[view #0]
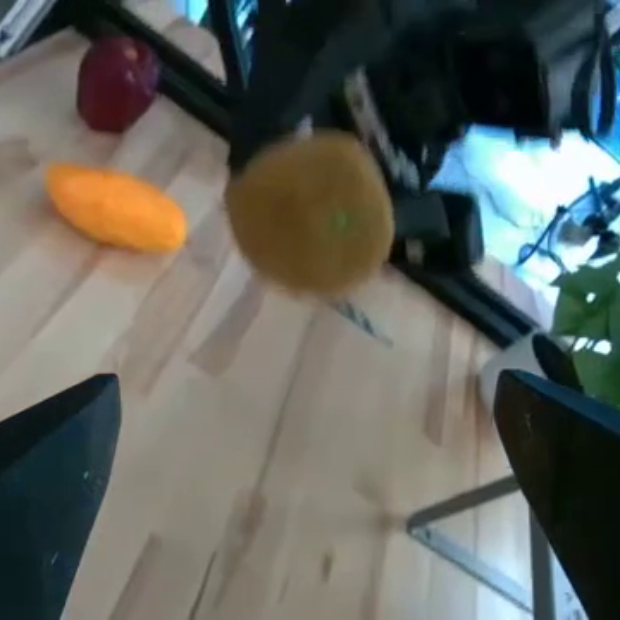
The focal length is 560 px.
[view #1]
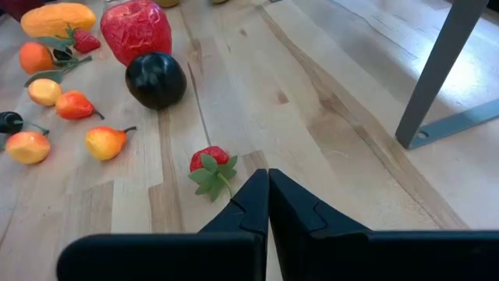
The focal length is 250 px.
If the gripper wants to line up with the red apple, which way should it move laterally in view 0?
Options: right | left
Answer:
left
